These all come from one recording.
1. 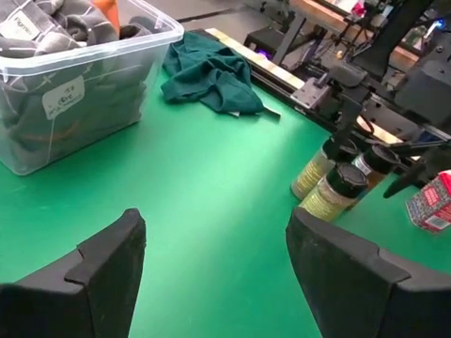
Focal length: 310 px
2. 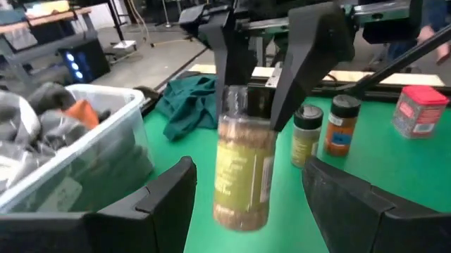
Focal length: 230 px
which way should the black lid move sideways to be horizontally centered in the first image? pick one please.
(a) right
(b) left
(b) left
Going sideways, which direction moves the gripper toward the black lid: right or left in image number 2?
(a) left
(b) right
(b) right
